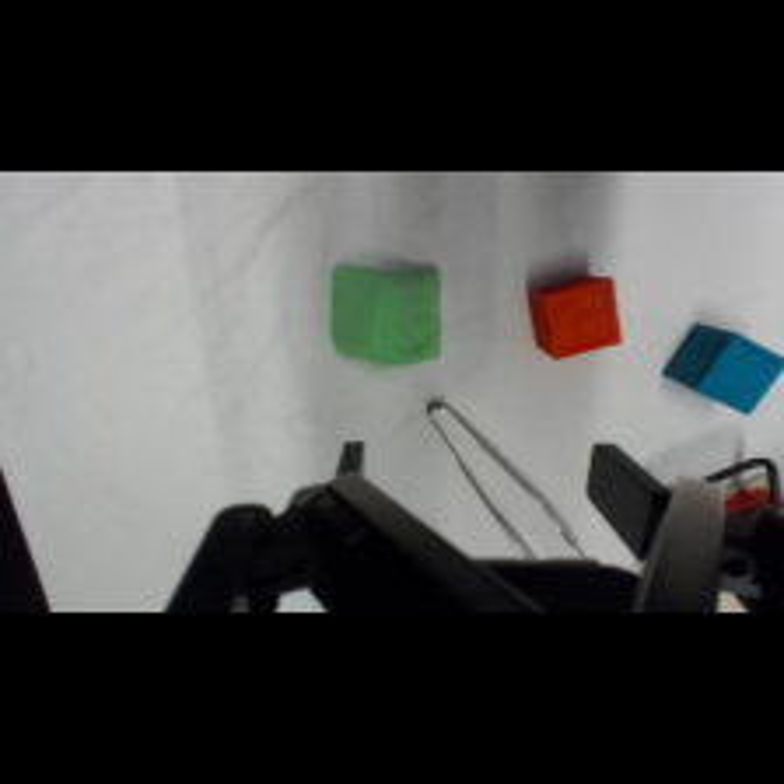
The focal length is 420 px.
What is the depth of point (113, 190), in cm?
36.9
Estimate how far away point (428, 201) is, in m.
0.37
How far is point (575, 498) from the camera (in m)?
0.46
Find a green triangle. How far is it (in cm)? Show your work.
Pixel: (386, 313)
Opposite edges: (330, 311), (439, 311)
Apparent size = 439 - 330 = 109 px
True size ≈ 9.9 cm
Distance = focal length · true size / apparent size = 420 · 9.9 / 109 = 38.1 cm
